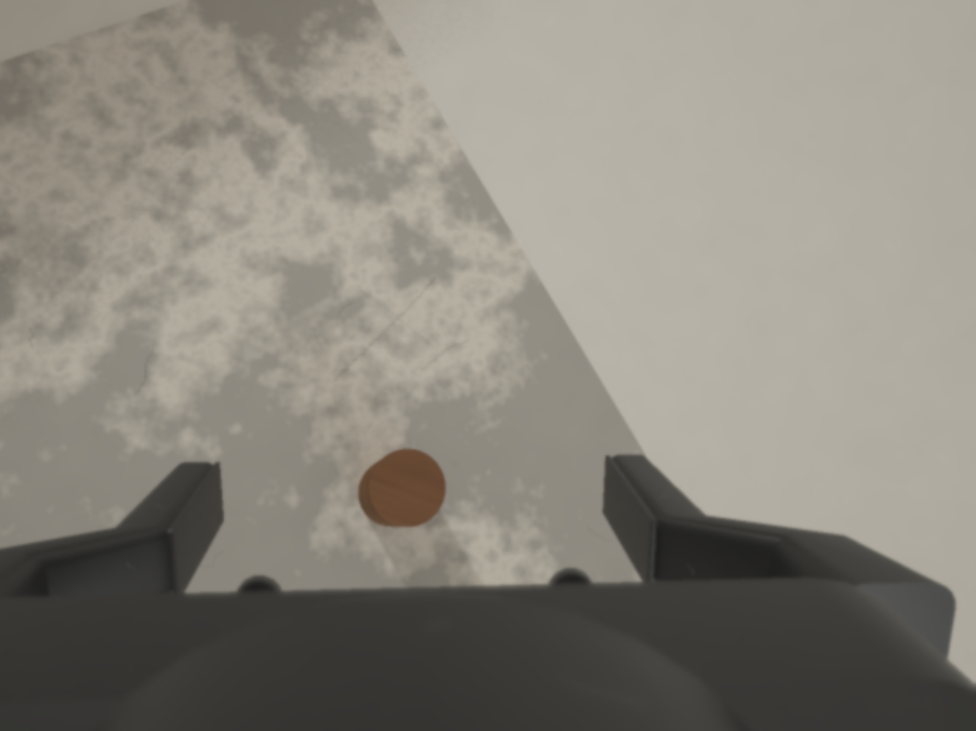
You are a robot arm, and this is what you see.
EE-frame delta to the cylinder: 0.3 centimetres left, 3.0 centimetres down and 6.7 centimetres forward
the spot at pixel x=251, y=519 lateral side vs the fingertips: left
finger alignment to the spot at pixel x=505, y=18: 3.9 centimetres right and 12.2 centimetres up
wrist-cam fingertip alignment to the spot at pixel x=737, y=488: 12.0 centimetres right and 5.5 centimetres down
